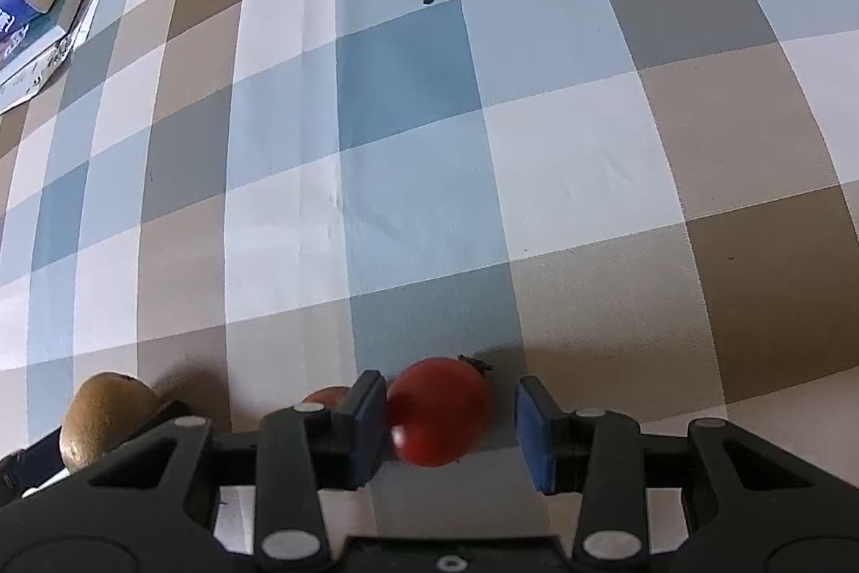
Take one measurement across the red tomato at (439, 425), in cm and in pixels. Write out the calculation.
Actual span ≈ 3.1 cm
Opposite edges: (439, 358), (439, 466)
Apparent span = 466 − 358 = 108 px
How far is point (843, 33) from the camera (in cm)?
17.5
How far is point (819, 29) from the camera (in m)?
0.180
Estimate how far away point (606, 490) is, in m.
0.069
